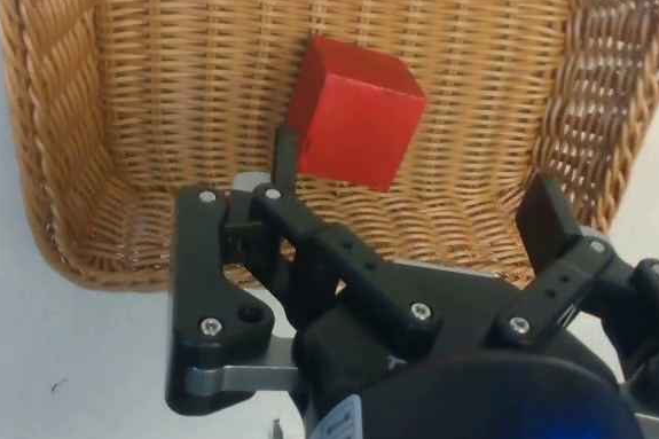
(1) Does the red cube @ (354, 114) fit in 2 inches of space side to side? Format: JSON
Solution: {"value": false}
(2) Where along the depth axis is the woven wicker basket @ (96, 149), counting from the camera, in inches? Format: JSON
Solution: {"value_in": 13.8}
